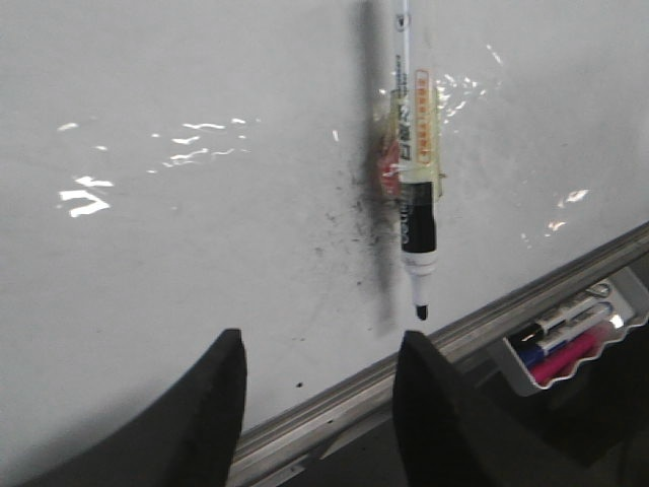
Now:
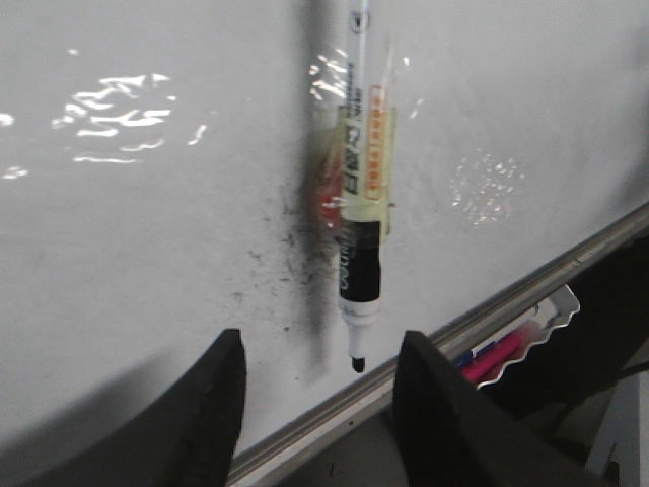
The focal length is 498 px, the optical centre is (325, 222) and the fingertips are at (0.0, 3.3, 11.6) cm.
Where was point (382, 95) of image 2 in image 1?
[425, 77]
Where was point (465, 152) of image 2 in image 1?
[510, 135]
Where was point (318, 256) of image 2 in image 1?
[382, 222]
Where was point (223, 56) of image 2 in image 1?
[300, 59]
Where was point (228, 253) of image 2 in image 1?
[310, 214]
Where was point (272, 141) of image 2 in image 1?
[340, 124]
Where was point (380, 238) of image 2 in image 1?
[433, 197]
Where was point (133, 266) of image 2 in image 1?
[241, 220]
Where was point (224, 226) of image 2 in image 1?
[306, 192]
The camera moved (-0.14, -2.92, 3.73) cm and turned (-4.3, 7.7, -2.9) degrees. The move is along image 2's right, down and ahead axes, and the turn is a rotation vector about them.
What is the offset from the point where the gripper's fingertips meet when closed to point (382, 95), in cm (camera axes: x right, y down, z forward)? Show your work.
Match in image 1: (425, 77)
Lens distortion: small
Corrected for the turn = (425, 77) rotated by (4.3, -7.7, 2.9) degrees = (367, 42)
Shift in y = 42 - 95 = -53 px
Pixels from centre = 42 - 222 = -180 px
Depth = (focal length * move down - pixels from centre * move ahead) / shift = (498 * (-2.92) - (-180) * 3.73) / (-53) = (-1454.16 - (-671.4)) / (-53) = -782.76 / (-53) = 14.8 cm
Right of the camera = (x - centre x) * depth / focal length = (382 - 325) * 14.8 / 498 = 1.7 cm
Down from the camera = (y - centre y) * depth / focal length = (95 - 222) * 14.8 / 498 = -3.8 cm
Offset = (right, down, depth) - fingertips = (1.7, -3.8, 14.8) - (0.0, 3.3, 11.6) = (1.7, -7.1, 3.2) cm
Between the fingers? no
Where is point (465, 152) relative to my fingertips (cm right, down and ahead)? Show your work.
Match in image 1: (510, 135)
Lens distortion: small
Corrected for the turn = (510, 135) rotated by (4.3, -7.7, 2.9) degrees = (444, 108)
Shift in y = 108 - 152 = -44 px
Pixels from centre = 108 - 222 = -114 px
Depth = (focal length * move down - pixels from centre * move ahead) / shift = (498 * (-2.92) - (-114) * 3.73) / (-44) = (-1454.16 - (-425.22)) / (-44) = -1028.94 / (-44) = 23.4 cm
Right of the camera = (x - centre x) * depth / focal length = (465 - 325) * 23.4 / 498 = 6.6 cm
Down from the camera = (y - centre y) * depth / focal length = (152 - 222) * 23.4 / 498 = -3.3 cm
Offset = (right, down, depth) - fingertips = (6.6, -3.3, 23.4) - (0.0, 3.3, 11.6) = (6.6, -6.6, 11.8) cm
Between the fingers? no
